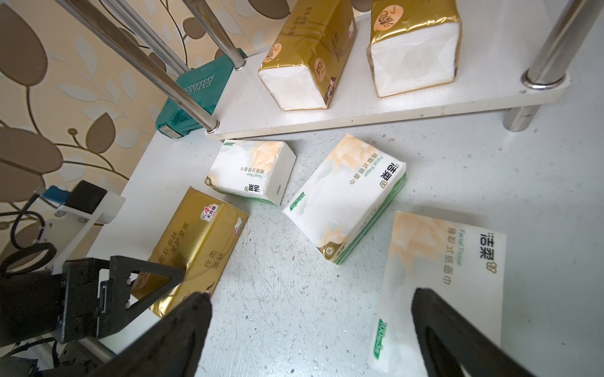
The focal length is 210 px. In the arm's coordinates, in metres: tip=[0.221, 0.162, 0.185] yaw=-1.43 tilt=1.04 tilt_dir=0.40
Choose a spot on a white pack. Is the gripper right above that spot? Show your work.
White pack: pixel (441, 277)
Going straight down, the gripper lands at: (372, 312)
Error right in the image ≈ 0.070 m
Error up in the image ≈ 0.023 m
Image right, in the arm's axes = (cos(yaw), sin(yaw)) = (cos(-1.43), sin(-1.43)) = (0.140, -0.990)
Image up, in the arm's axes = (-sin(yaw), cos(yaw)) = (0.990, 0.140)
Move = error right × image right + error up × image up = 0.070 × (0.140, -0.990) + 0.023 × (0.990, 0.140) = (0.033, -0.066) m
Goal = tip + move = (0.221, 0.162) + (0.033, -0.066) = (0.254, 0.096) m
Length of the move = √(0.033² + (-0.066)²) = 0.074 m
Lined up (within 0.02 m)? 0.074 ≥ 0.02, so no
